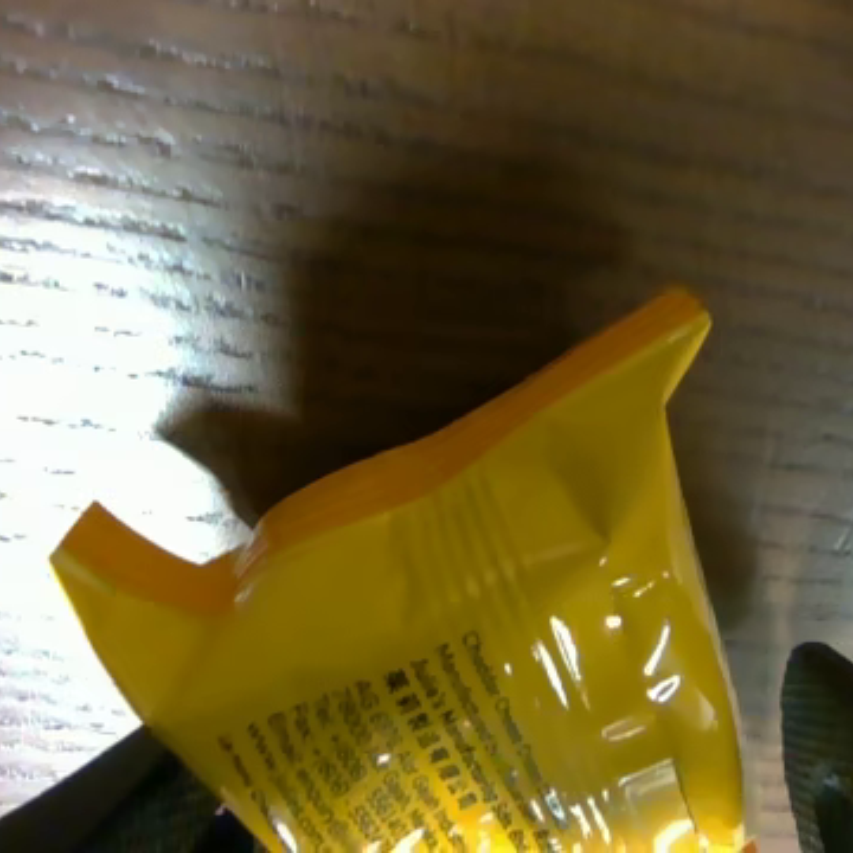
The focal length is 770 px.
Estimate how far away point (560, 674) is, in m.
0.07
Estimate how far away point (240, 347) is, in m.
0.08
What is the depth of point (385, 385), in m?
0.08
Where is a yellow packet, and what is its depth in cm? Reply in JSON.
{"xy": [430, 676], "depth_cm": 6.3}
